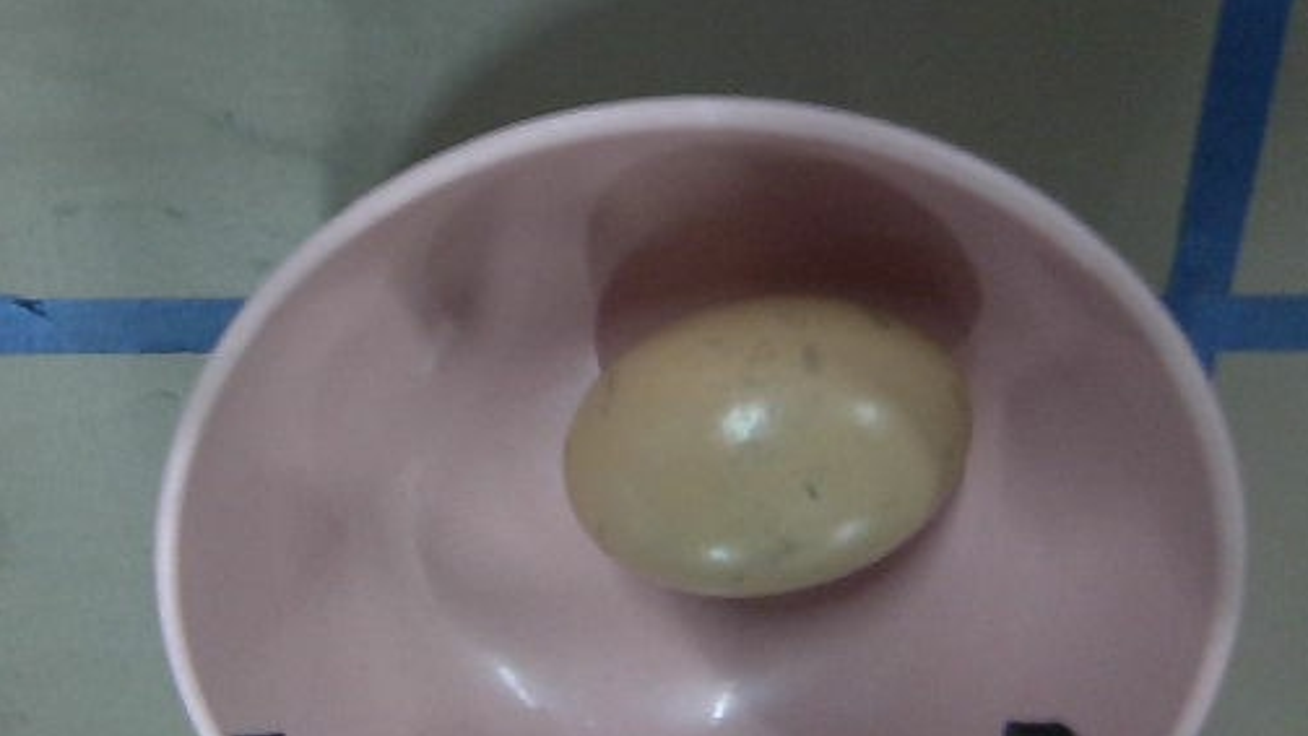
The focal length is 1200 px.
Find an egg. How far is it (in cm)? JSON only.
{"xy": [768, 446], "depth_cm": 16.9}
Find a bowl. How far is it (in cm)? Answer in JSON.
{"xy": [352, 560], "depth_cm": 19.4}
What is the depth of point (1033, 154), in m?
0.182
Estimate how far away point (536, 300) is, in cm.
18.7
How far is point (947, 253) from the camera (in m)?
0.166
